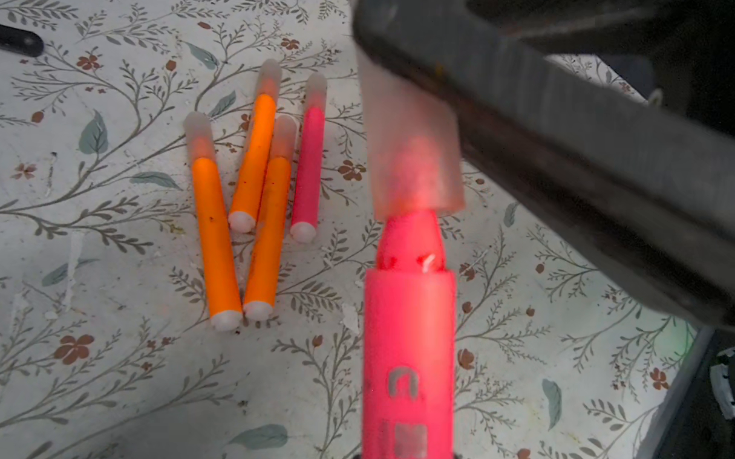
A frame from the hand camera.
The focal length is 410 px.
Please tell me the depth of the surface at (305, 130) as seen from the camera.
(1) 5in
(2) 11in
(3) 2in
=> 2
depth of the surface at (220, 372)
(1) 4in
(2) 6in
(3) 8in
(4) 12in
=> 3
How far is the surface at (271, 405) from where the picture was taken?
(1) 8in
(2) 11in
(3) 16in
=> 1
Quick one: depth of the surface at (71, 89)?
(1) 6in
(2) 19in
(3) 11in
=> 3
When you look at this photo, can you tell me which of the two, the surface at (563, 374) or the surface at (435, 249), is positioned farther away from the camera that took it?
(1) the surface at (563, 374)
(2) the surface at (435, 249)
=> 1
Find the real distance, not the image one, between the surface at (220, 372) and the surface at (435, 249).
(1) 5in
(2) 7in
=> 2
